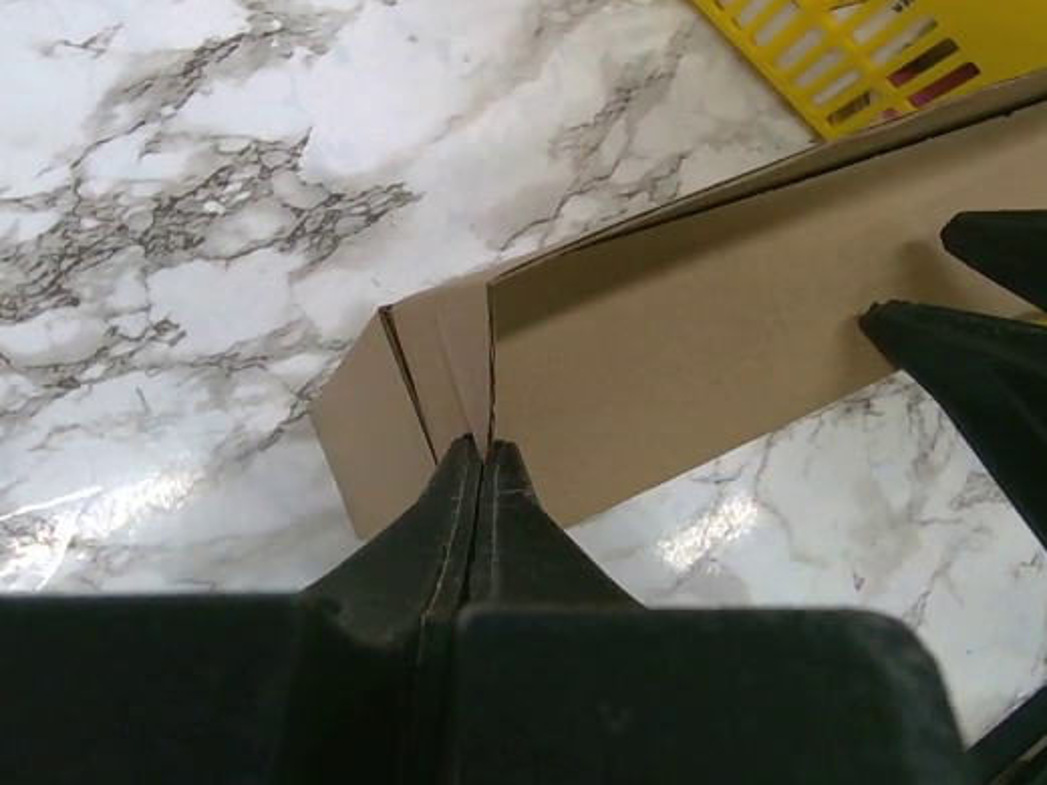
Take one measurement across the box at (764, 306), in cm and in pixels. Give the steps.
True size ≈ 6.2 cm
Edges: (720, 186), (804, 413)
Apparent size = √((804 - 720)² + (413 - 186)²) = 242 px
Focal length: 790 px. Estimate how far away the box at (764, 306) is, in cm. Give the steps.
Distance = focal length × true size / apparent size = 790 × 6.2 / 242 = 20.2 cm
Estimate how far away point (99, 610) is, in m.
0.03
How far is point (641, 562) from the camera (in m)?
0.38
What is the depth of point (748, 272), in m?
0.20
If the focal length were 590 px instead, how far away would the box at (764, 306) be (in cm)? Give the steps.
Distance = focal length × true size / apparent size = 590 × 6.2 / 242 = 15.1 cm
